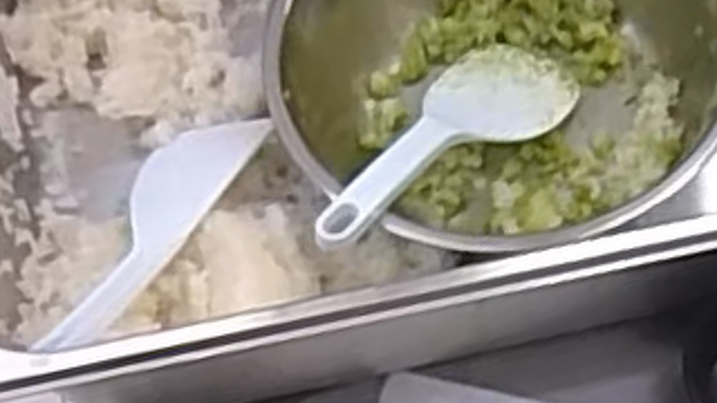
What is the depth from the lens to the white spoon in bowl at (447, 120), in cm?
61.5
